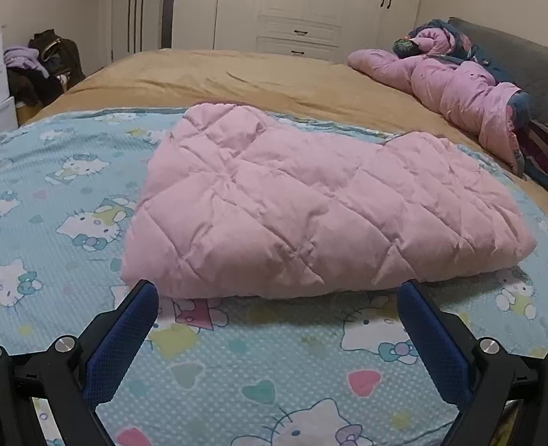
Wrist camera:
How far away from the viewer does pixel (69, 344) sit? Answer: 0.064m or so.
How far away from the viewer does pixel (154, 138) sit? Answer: 0.535m or so.
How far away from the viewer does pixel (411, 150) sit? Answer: 0.410m or so.
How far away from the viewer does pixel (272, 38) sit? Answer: 2.330m or so.
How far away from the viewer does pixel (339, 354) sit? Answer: 0.258m or so.
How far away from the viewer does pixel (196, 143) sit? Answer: 0.360m or so.
